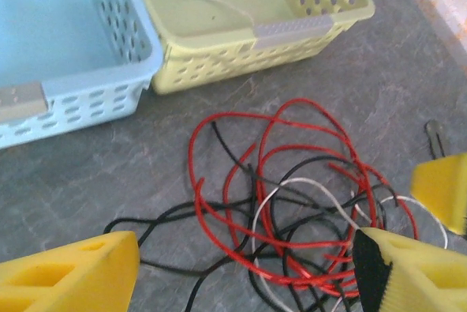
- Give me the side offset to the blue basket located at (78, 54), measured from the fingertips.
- left: 13.2 cm
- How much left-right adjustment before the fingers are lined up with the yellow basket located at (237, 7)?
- left: 0.8 cm
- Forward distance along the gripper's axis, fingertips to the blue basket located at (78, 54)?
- 17.5 cm
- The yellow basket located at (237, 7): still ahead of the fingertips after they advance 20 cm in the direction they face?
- yes
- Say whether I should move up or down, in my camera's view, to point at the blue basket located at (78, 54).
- up
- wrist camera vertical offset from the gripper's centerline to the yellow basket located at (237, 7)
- up: 4.6 cm
